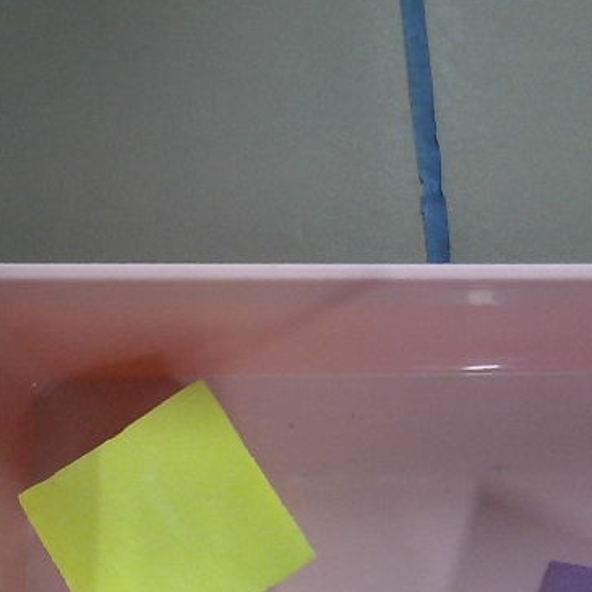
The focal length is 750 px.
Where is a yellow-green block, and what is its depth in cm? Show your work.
Position in the image: (164, 529)
Edges: (71, 589), (258, 469)
Apparent size = sqrt((258 - 71)^2 + (589 - 469)^2) = 222 px
True size: about 6.2 cm
Distance from the camera = focal length * true size / apparent size = 750 * 6.2 / 222 = 20.9 cm
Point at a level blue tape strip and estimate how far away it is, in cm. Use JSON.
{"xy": [414, 12], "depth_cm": 31.5}
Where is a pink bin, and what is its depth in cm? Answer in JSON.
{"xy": [459, 425], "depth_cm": 28.2}
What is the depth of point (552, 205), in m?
0.30
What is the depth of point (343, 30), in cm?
31.2
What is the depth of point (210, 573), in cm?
21.3
